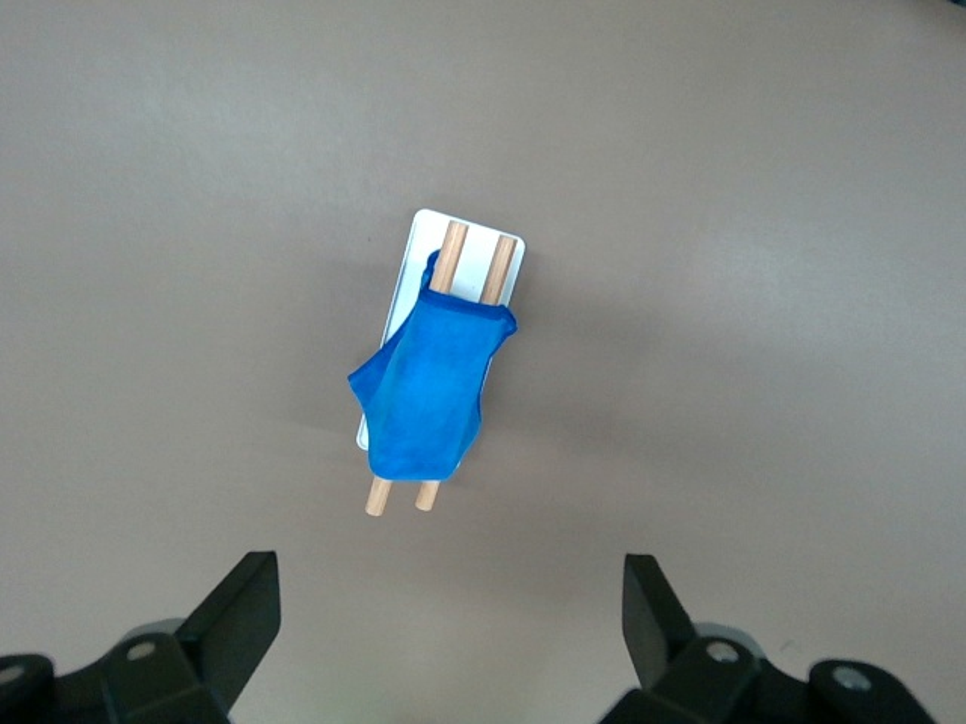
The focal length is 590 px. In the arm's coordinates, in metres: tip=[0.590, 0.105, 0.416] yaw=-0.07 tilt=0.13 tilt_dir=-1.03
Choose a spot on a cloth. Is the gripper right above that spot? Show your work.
Cloth: pixel (417, 391)
Going straight down, the gripper lands at: (444, 376)
Gap right in the image ≈ -0.021 m
Gap up in the image ≈ -0.010 m
Image right, in the arm's axes = (cos(yaw), sin(yaw)) = (cos(-0.07), sin(-0.07)) = (0.998, -0.070)
Image up, in the arm's axes = (-sin(yaw), cos(yaw)) = (0.070, 0.998)
Move = gap right × image right + gap up × image up = -0.021 × (0.998, -0.070) + (-0.010) × (0.070, 0.998) = (-0.022, -0.009) m
Goal = tip + move = (0.590, 0.105) + (-0.022, -0.009) = (0.568, 0.096) m
Distance to move = √((-0.022)² + (-0.009)²) = 0.024 m
Lined up (within 0.02 m)? 0.024 ≥ 0.02, so no
